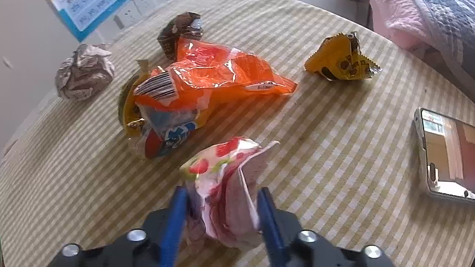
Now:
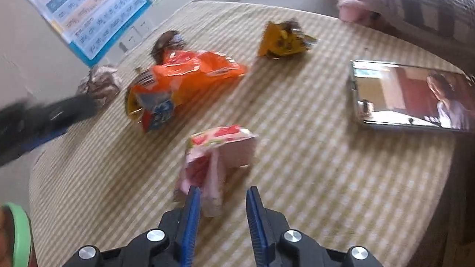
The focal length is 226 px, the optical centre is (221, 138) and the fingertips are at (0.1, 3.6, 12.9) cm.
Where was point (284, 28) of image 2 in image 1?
[351, 45]
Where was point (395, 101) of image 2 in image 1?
[456, 168]
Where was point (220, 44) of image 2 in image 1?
[252, 41]
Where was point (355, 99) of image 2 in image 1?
[423, 161]
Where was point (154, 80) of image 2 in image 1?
[174, 91]
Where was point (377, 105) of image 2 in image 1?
[442, 173]
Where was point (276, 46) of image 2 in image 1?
[339, 66]
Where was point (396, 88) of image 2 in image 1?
[457, 151]
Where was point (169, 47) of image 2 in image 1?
[186, 34]
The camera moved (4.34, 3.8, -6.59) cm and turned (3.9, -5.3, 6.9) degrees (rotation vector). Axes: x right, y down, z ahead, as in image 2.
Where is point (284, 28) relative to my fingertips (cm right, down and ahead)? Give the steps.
In image 1: (351, 45)
Lens distortion: too large to triangulate
Depth ≈ 20.8 cm
Right of the camera ≈ 6.6 cm
Down from the camera ≈ -11.5 cm
From the fingertips = (right, down, depth) - fingertips = (6.6, -11.5, 20.8) - (0.1, 3.6, 12.9) = (6.5, -15.1, 7.9) cm
Between the fingers? no
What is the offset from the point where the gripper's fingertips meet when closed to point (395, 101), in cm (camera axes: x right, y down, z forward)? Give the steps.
In image 1: (456, 168)
Lens distortion: too large to triangulate
Depth ≈ 14.5 cm
Right of the camera ≈ 14.6 cm
Down from the camera ≈ -3.1 cm
From the fingertips = (right, down, depth) - fingertips = (14.6, -3.1, 14.5) - (0.1, 3.6, 12.9) = (14.5, -6.7, 1.6) cm
Between the fingers? no
